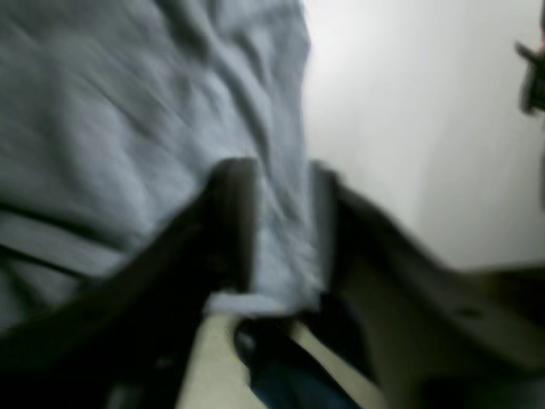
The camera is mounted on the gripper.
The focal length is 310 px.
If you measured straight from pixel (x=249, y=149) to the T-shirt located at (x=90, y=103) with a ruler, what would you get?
111 mm
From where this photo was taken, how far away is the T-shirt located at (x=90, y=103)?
186 mm
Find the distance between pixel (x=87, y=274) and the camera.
197 mm
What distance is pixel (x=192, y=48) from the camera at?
217 mm
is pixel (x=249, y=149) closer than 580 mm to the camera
Yes
